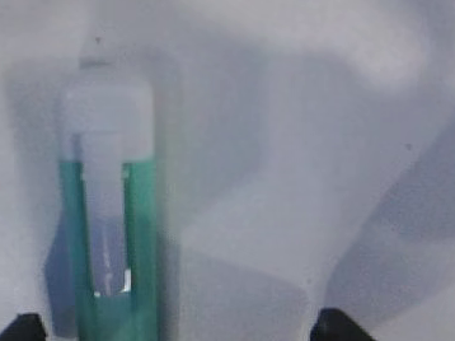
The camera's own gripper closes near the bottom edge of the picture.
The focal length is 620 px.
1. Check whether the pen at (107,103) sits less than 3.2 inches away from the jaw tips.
Yes.
